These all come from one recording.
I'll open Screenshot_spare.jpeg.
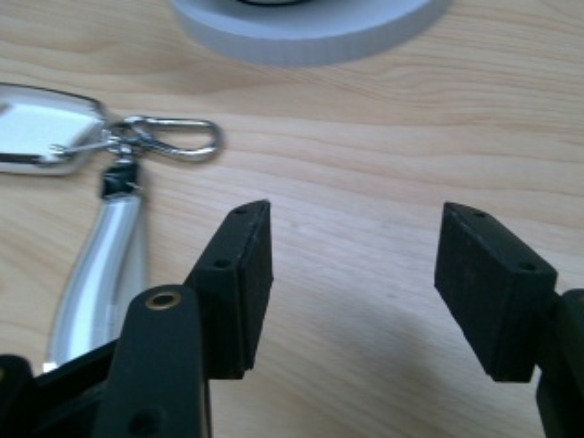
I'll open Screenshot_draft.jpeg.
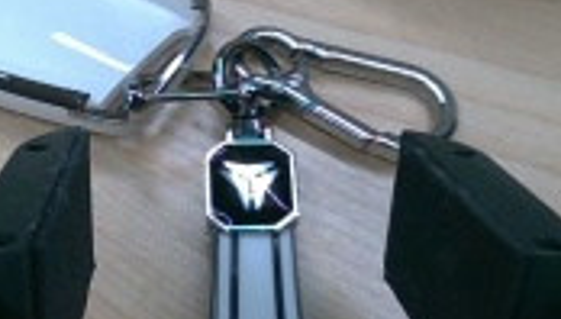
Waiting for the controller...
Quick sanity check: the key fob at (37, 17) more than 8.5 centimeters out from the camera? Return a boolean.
True
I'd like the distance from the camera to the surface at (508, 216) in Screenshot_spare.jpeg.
13.9 centimeters
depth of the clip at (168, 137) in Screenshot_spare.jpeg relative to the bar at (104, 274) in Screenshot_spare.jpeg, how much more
4.2 centimeters
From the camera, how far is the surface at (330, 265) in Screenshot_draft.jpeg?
12.9 centimeters
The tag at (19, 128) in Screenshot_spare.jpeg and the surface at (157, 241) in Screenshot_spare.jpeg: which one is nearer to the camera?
The surface at (157, 241) in Screenshot_spare.jpeg
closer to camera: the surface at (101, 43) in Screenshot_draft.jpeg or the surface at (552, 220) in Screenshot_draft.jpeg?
The surface at (552, 220) in Screenshot_draft.jpeg
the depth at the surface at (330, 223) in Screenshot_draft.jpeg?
13.3 centimeters
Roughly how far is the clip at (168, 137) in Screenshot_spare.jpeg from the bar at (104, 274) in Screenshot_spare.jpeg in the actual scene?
6.9 centimeters
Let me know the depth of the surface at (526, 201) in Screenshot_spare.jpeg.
14.1 centimeters
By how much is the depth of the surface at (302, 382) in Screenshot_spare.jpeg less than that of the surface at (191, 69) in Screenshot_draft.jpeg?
2.4 centimeters
